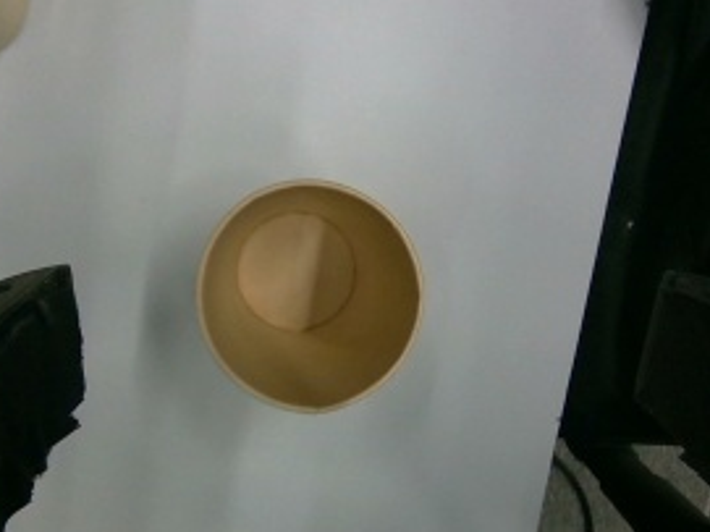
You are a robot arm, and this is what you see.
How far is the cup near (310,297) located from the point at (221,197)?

The direct distance between the cup near (310,297) and the point at (221,197) works out to 60 mm.

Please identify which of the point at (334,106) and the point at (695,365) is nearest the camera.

Of the point at (334,106) and the point at (695,365), the shallower in depth is the point at (695,365).

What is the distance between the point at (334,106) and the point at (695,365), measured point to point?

Going straight from the point at (334,106) to the point at (695,365) covers 209 mm.

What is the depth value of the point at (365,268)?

The point at (365,268) appears at a camera distance of 248 mm.

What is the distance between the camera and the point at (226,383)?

The distance from the camera to the point at (226,383) comes out to 261 mm.

